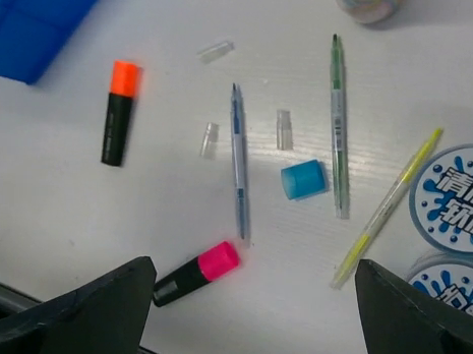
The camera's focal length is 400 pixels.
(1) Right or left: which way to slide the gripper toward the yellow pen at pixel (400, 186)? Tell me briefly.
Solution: Right, I think.
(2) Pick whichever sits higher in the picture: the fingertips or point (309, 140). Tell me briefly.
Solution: Point (309, 140) is higher in the picture.
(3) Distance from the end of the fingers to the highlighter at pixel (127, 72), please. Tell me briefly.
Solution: Roughly 32.3 cm.
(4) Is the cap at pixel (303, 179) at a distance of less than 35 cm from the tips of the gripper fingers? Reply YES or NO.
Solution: YES
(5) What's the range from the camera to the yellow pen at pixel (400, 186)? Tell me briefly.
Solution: About 29.6 cm.
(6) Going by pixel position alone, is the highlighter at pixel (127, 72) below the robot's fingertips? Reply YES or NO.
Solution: NO.
